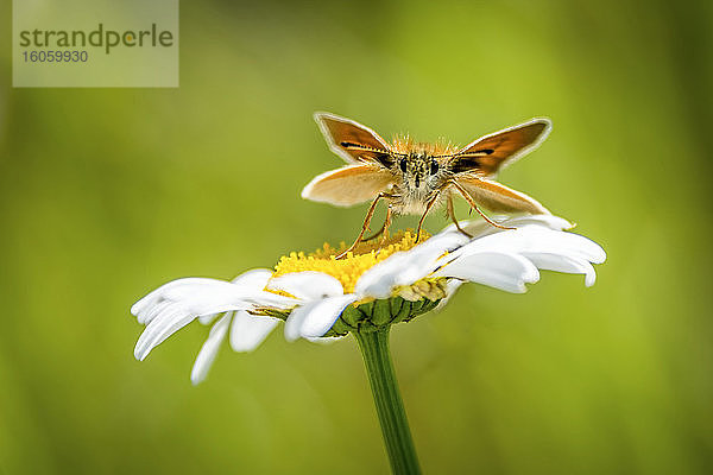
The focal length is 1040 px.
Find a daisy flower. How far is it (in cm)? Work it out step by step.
Pixel: (366, 297)
Opposite edges: (138, 340), (605, 254)
Span in pixels = √((605 - 138)² + (340 - 254)²) = 475 px
Real span ≈ 4.2 cm
Depth = focal length · real span / span in pixels = 1040 · 4.2 / 475 = 9.2 cm
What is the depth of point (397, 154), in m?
0.101
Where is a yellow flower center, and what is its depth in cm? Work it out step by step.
Pixel: (349, 260)
Opposite edges: (273, 273), (429, 236)
Span in pixels = √((429 - 273)² + (273 - 236)²) = 160 px
Real span ≈ 1.5 cm
Depth = focal length · real span / span in pixels = 1040 · 1.5 / 160 = 9.8 cm
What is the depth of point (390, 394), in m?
0.090
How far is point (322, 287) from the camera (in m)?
0.088
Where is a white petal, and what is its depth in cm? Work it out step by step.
Pixel: (206, 298)
Opposite edges: (132, 306), (294, 299)
Span in pixels = √((294 - 132)² + (306 - 299)²) = 162 px
Real span ≈ 1.5 cm
Depth = focal length · real span / span in pixels = 1040 · 1.5 / 162 = 9.6 cm
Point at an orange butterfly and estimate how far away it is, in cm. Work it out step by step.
Pixel: (423, 171)
Opposite edges: (302, 190), (544, 138)
Span in pixels = √((544 - 302)² + (190 - 138)²) = 248 px
Real span ≈ 2.5 cm
Depth = focal length · real span / span in pixels = 1040 · 2.5 / 248 = 10.5 cm
